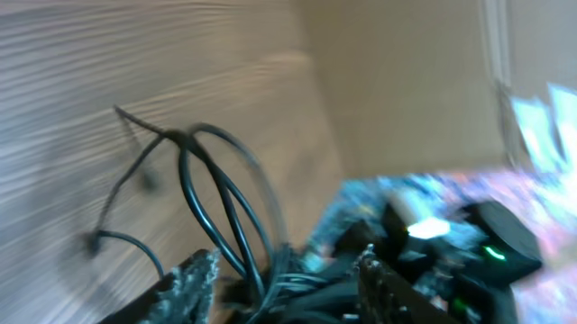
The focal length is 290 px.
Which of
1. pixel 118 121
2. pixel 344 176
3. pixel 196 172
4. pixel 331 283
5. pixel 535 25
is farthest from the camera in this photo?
pixel 344 176

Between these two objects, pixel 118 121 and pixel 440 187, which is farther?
pixel 440 187

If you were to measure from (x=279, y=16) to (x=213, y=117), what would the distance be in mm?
379

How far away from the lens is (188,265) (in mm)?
79

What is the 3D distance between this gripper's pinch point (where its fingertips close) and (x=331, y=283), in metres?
0.15

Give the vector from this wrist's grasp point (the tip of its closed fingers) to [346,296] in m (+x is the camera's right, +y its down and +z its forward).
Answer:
(0.044, 0.067, 0.124)

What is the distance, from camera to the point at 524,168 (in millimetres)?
703

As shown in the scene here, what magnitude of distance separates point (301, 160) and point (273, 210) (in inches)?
6.76

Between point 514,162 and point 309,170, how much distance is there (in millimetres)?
500

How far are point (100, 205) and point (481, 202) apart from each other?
40.1cm

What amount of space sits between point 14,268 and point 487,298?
1.442 ft

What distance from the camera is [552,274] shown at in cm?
78.2

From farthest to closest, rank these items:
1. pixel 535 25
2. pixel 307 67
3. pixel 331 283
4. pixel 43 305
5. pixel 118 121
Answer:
pixel 307 67 → pixel 535 25 → pixel 118 121 → pixel 43 305 → pixel 331 283

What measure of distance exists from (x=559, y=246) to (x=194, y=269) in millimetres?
999

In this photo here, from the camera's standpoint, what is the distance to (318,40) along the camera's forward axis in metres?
0.80

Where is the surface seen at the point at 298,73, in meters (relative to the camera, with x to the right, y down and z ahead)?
(0.025, -0.237, 0.780)

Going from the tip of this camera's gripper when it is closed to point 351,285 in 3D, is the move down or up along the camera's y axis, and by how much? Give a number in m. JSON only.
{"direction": "down", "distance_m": 0.061}

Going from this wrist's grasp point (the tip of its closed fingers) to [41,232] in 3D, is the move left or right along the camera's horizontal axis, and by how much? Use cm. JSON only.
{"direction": "left", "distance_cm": 24.8}

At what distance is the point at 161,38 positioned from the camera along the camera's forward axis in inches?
17.17

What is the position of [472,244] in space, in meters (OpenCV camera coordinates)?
(0.155, 0.069, 0.245)

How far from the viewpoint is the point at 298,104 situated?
0.76m

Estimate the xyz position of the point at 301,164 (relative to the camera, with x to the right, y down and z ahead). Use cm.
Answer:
(3.0, 0.4, 73.4)

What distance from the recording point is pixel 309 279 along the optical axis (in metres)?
0.23

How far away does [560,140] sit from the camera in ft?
2.13

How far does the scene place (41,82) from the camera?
305mm

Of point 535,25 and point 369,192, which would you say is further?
point 369,192

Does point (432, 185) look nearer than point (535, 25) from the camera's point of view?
No
